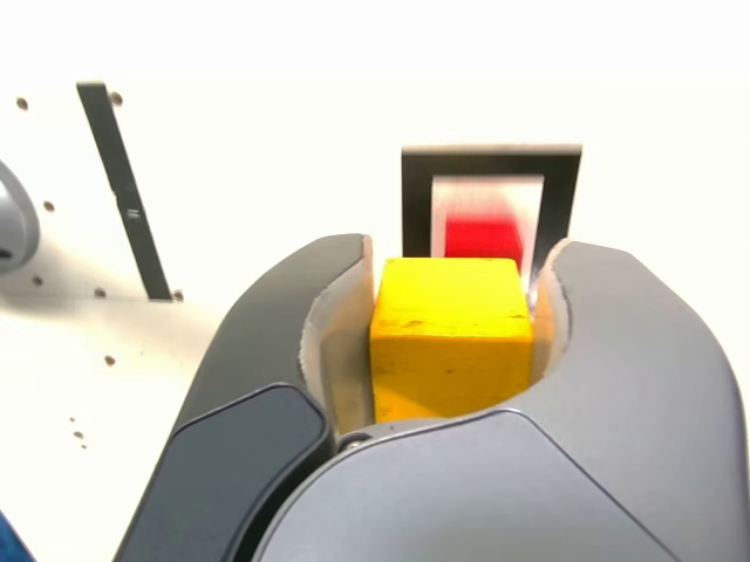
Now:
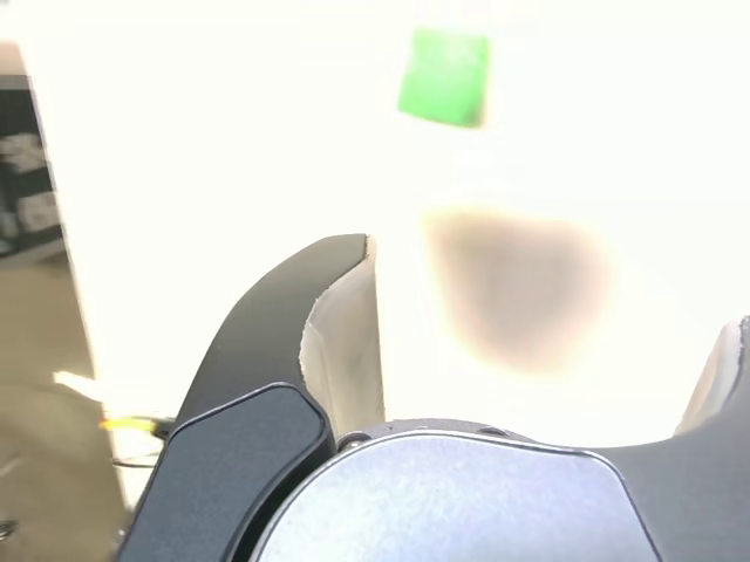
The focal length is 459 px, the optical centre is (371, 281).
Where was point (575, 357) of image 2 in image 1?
out of view
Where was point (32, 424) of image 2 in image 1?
out of view
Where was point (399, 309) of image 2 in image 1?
out of view
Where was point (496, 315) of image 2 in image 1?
out of view
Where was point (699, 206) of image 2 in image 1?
out of view
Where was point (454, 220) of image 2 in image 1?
out of view
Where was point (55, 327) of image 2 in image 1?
out of view
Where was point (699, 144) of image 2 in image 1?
out of view
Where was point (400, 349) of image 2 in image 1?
out of view
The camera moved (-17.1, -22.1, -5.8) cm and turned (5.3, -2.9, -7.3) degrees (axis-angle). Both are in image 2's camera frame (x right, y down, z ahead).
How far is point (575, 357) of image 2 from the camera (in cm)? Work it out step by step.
Same point in image 1: out of view, so can't triangulate
Depth: about 29.0 cm
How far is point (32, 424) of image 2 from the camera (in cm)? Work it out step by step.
Same point in image 1: out of view, so can't triangulate
Depth: about 149.0 cm
